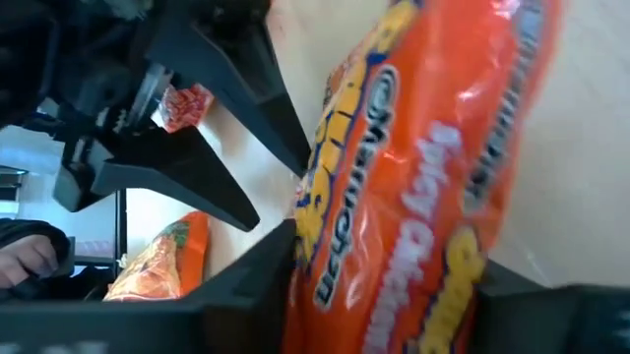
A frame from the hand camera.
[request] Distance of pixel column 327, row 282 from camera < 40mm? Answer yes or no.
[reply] No.
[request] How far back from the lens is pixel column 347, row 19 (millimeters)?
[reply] 163mm.
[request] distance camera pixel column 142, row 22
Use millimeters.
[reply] 121mm.
